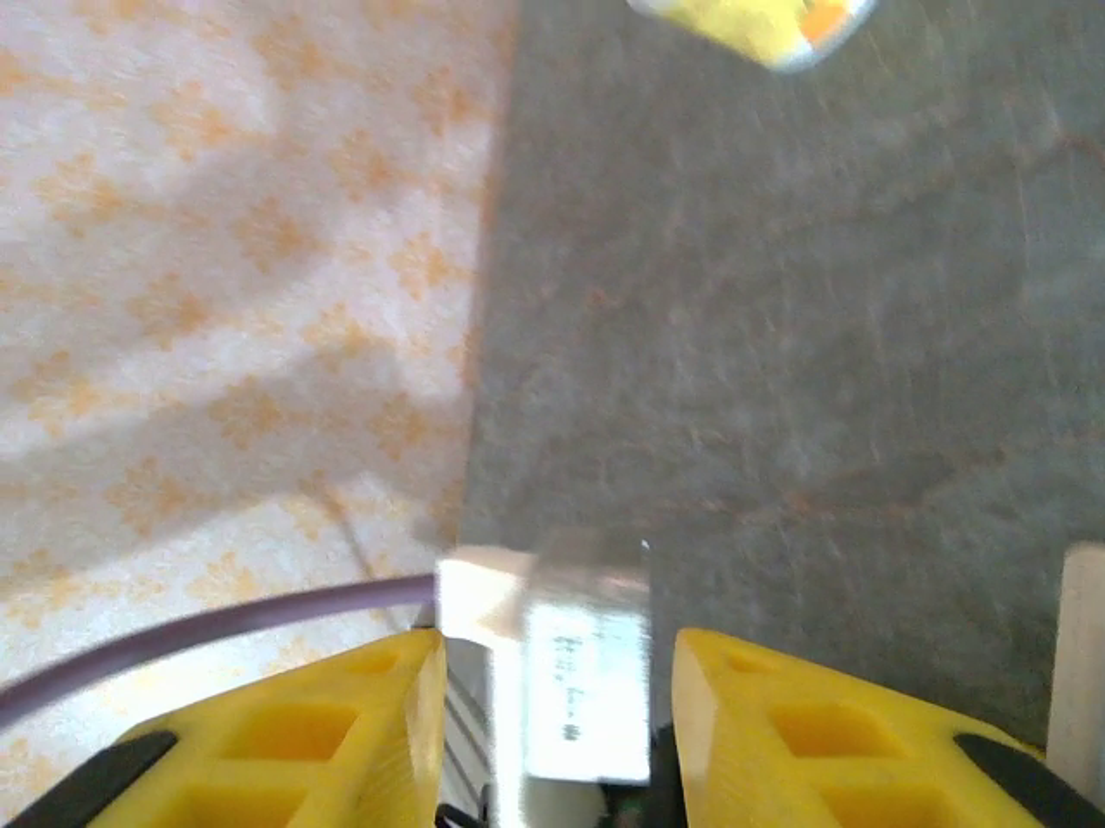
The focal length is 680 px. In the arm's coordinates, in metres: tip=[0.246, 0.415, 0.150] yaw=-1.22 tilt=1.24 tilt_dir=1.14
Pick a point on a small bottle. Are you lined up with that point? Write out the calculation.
Small bottle: at (784, 35)
Going straight down, the gripper lands at: (1074, 637)
Offset right in the image: about -0.044 m
Offset up in the image: about 0.195 m
Image right, in the arm's axes = (cos(yaw), sin(yaw)) = (cos(-1.22), sin(-1.22)) = (0.344, -0.939)
Image up, in the arm's axes = (-sin(yaw), cos(yaw)) = (0.939, 0.344)
Move = offset right * image right + offset up * image up = -0.044 * (0.344, -0.939) + 0.195 * (0.939, 0.344) = (0.168, 0.108) m
Target = tip + move = (0.246, 0.415) + (0.168, 0.108) = (0.414, 0.523) m
Distance to move = sqrt(0.168^2 + 0.108^2) = 0.200 m
Lined up (within 0.02 m)? 0.200 >= 0.02, so no
